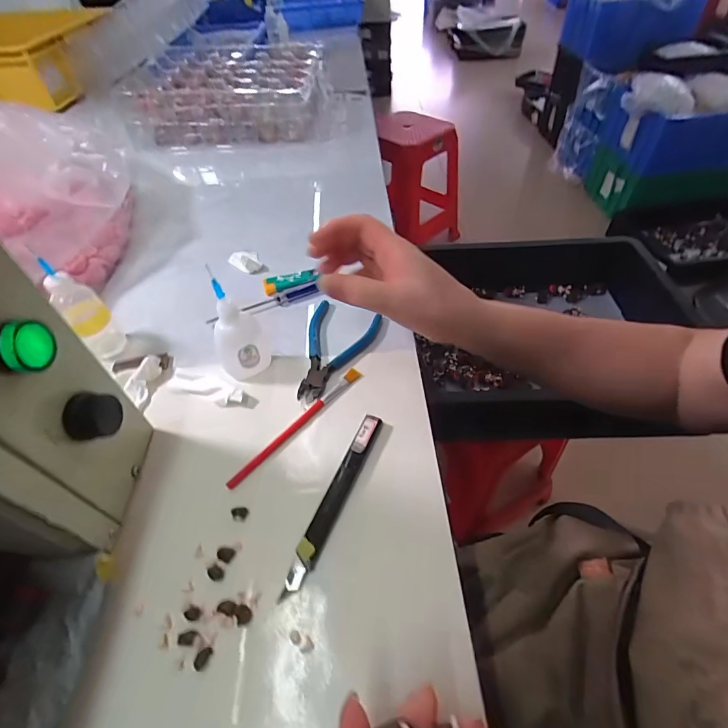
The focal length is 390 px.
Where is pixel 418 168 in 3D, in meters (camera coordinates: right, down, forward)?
(0.220, -0.790, 1.591)

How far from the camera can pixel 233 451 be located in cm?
31.8

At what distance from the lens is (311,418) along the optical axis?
33.3 centimetres

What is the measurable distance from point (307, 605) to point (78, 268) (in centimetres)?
43.5

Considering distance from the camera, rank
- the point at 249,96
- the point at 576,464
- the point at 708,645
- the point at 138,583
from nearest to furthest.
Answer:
the point at 708,645 < the point at 138,583 < the point at 249,96 < the point at 576,464

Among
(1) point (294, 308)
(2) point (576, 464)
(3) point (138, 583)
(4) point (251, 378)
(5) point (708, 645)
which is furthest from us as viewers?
(2) point (576, 464)

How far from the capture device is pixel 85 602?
24.2 cm

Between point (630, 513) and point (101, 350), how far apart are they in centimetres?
99.9

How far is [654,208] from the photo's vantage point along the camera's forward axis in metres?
1.658

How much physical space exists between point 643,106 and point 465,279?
1.398 m

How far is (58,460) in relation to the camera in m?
0.239

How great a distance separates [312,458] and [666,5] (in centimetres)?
271.4

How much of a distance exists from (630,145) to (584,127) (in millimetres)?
319

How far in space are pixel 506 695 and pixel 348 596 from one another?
15.7 cm

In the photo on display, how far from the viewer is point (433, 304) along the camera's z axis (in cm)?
29.4

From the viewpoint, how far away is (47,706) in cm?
21.2

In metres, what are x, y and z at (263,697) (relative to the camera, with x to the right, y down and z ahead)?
(-0.056, 0.187, 0.220)

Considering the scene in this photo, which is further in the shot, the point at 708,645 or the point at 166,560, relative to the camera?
the point at 166,560

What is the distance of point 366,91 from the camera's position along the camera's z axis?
0.885 meters

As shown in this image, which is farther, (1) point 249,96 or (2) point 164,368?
(1) point 249,96

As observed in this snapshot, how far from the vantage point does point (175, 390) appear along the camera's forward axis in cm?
36.1

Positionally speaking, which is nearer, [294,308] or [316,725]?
[316,725]

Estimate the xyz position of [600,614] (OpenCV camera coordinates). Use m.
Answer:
(0.187, 0.198, 0.310)
